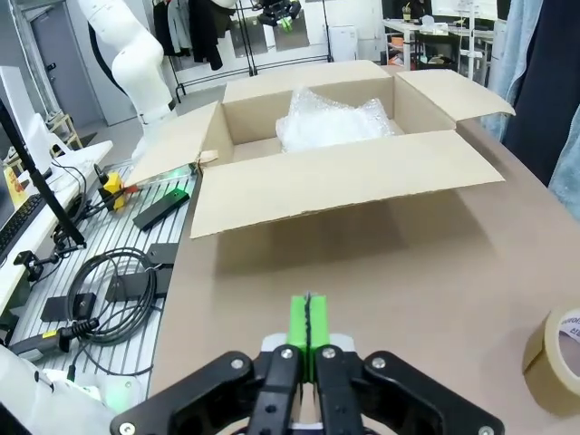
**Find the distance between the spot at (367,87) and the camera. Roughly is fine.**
About 59 centimetres

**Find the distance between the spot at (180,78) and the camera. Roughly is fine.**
About 387 centimetres

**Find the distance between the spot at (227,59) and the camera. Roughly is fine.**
About 378 centimetres

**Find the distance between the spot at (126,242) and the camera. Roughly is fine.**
About 71 centimetres

